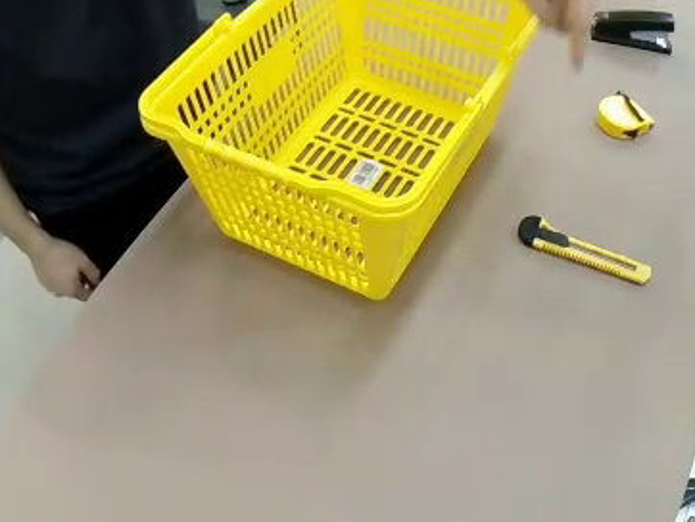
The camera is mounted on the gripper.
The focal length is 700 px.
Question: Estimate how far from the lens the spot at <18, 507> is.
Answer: 55.9 centimeters

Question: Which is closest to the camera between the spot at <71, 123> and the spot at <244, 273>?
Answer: the spot at <244, 273>

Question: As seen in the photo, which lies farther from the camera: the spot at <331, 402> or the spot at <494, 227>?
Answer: the spot at <494, 227>

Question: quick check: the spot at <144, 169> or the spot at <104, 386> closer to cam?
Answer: the spot at <104, 386>

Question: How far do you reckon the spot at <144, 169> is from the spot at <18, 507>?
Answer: 48.8 centimeters

